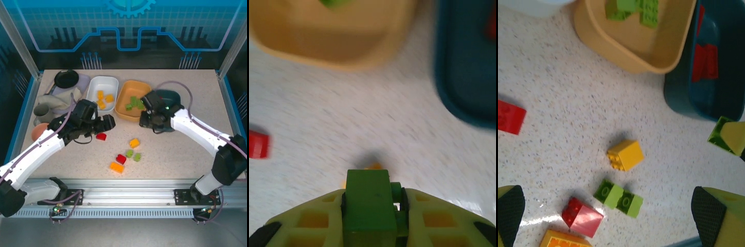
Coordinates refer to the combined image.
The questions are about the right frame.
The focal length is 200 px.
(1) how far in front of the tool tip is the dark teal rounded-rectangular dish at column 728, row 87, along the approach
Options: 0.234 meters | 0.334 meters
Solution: 0.334 meters
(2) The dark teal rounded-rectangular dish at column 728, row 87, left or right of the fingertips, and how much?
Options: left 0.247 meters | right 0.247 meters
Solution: right 0.247 meters
